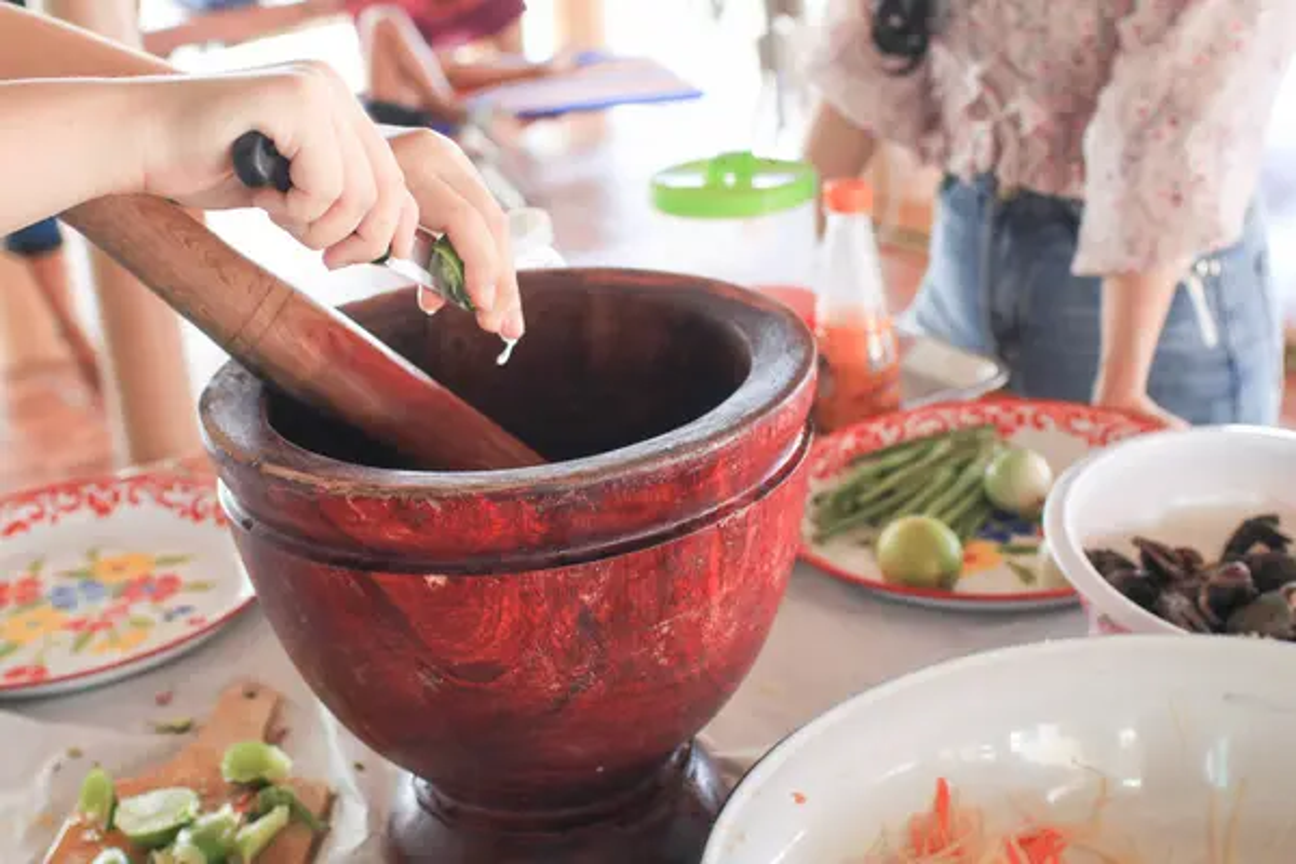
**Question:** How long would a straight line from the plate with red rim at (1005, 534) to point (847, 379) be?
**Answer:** 15.9cm

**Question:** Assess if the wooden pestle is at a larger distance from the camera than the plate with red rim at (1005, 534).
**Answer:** no

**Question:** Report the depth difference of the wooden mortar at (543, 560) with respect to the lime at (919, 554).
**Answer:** -25.0cm

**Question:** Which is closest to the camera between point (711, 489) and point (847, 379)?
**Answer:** point (711, 489)

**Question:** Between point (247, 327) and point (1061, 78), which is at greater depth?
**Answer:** point (1061, 78)

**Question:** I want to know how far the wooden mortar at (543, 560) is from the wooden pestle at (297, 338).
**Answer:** 15.8cm

